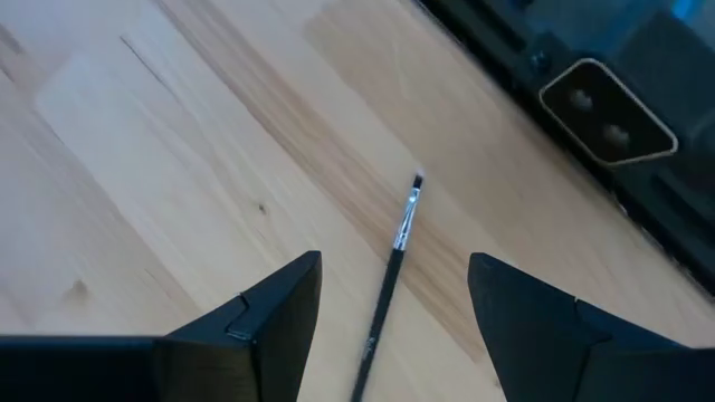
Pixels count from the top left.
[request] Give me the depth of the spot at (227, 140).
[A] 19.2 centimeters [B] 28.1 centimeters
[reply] [A] 19.2 centimeters
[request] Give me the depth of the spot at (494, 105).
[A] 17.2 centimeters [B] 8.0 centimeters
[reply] [A] 17.2 centimeters
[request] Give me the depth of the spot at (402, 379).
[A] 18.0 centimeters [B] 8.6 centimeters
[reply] [A] 18.0 centimeters
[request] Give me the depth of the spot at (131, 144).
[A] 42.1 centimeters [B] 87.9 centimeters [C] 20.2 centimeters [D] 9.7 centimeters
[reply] [C] 20.2 centimeters
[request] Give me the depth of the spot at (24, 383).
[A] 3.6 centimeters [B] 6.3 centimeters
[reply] [A] 3.6 centimeters
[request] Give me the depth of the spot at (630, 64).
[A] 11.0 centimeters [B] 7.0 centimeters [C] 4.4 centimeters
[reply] [A] 11.0 centimeters
